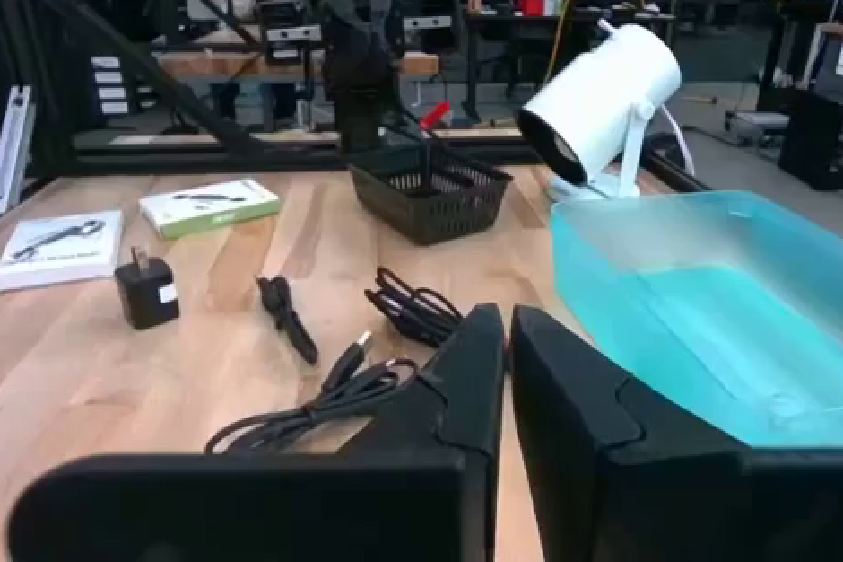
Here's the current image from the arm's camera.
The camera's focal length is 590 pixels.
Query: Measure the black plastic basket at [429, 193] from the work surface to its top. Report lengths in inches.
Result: I'd say 1.9 inches.
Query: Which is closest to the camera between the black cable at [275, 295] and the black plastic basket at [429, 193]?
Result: The black cable is nearer.
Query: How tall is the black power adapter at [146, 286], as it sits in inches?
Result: It stands 1.6 inches high.
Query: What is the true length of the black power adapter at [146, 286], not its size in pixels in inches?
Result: 2.3 inches, roughly.
